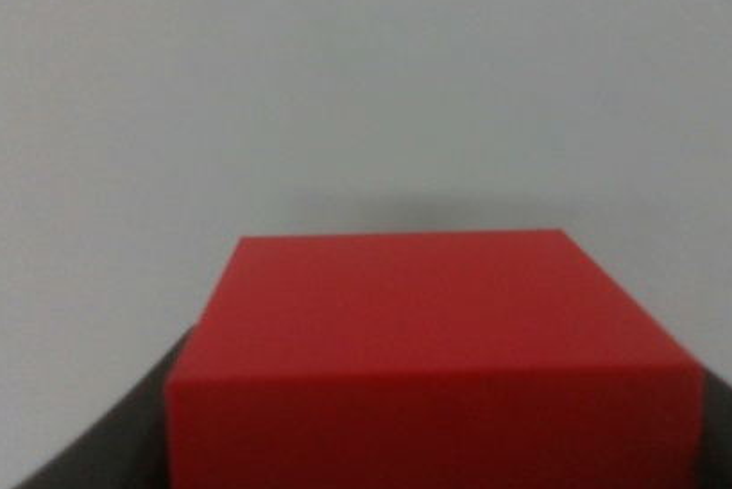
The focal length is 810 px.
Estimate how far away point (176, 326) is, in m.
0.247
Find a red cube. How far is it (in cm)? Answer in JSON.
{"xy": [434, 359], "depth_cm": 9.1}
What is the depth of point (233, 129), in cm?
24.5
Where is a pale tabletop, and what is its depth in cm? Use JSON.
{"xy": [360, 63], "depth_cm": 24.7}
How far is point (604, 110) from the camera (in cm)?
25.1
